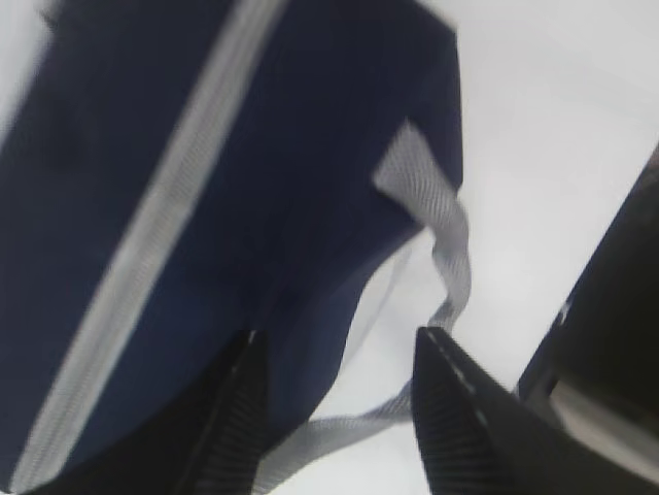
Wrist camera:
Find the depth of pixel 554,215.
A. 71 cm
B. 33 cm
B
If I'm looking through this camera, how far away is pixel 490,279?
A. 34 cm
B. 17 cm
C. 48 cm
D. 24 cm
A
Please determine whether pixel 524,229 is closer to the camera than pixel 432,366.
A. No
B. Yes
A
Report the depth value at pixel 399,304.
A. 83 cm
B. 22 cm
C. 35 cm
D. 54 cm
C
How far does pixel 615,245 lie from the point of view of this shot?
A. 33 cm
B. 48 cm
A
From the camera, how far is pixel 507,28?
A. 48 cm
B. 34 cm
C. 68 cm
D. 24 cm
B
How far apart are pixel 399,304 and pixel 615,245 in real space, point to point?
A. 71 cm
B. 25 cm
C. 42 cm
D. 14 cm
D
